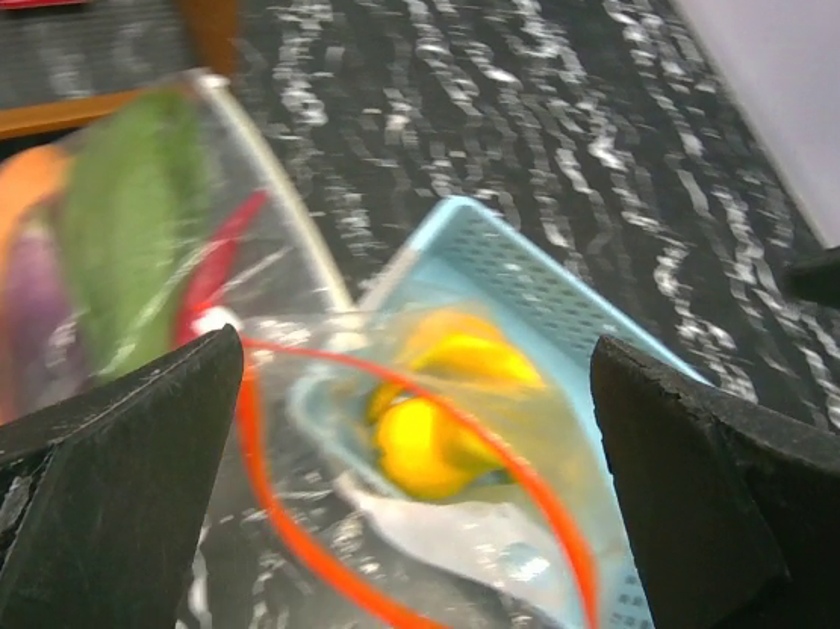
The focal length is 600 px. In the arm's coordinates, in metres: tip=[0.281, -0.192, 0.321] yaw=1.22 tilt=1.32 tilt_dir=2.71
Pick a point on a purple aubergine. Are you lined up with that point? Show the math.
Purple aubergine: pixel (38, 350)
Where the gripper would land, going straight down: (274, 472)
Gap right in the image ≈ -0.149 m
Gap up in the image ≈ 0.055 m
Image right, in the arm's axes = (cos(yaw), sin(yaw)) = (cos(1.22), sin(1.22)) = (0.344, 0.939)
Image up, in the arm's axes = (-sin(yaw), cos(yaw)) = (-0.939, 0.344)
Move = gap right · image right + gap up · image up = -0.149 · (0.344, 0.939) + 0.055 · (-0.939, 0.344) = (-0.103, -0.121) m
New position = tip + move = (0.281, -0.192) + (-0.103, -0.121) = (0.178, -0.313) m
Length of the move = √((-0.103)² + (-0.121)²) = 0.159 m
Lined up (within 0.02 m)? 0.159 ≥ 0.02, so no
